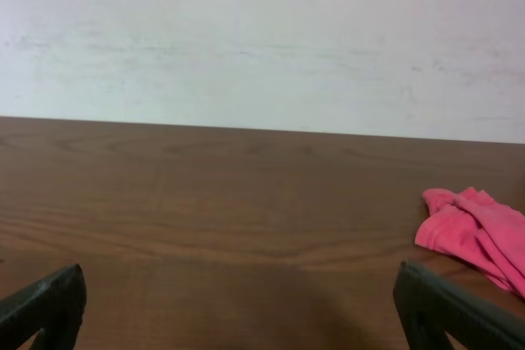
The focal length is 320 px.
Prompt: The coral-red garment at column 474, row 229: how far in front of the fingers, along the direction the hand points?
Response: 0.212 meters

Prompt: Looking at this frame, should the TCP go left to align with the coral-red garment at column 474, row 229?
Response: Nope

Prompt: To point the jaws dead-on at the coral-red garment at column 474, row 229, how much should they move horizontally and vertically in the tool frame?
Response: 0.255 meters to the right / 0.124 meters down

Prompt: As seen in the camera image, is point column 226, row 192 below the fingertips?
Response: Nope

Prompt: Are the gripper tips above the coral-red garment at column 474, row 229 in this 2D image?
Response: Nope

